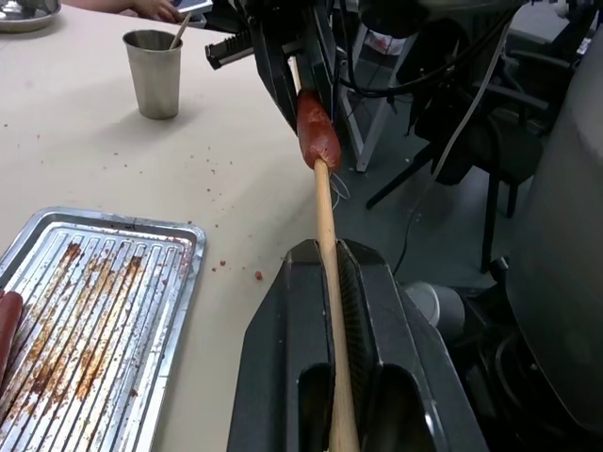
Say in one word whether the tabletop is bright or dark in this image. Bright
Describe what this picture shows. A black robotic gripper holds a wooden stick with a reddish sausage on its far end, beside a table with a stained ridged metal tray and a metal cup.
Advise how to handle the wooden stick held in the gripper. Grip it firmly but gently and keep it steady so it doesn't snap or slip.
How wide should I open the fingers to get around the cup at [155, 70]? 52 millimeters.
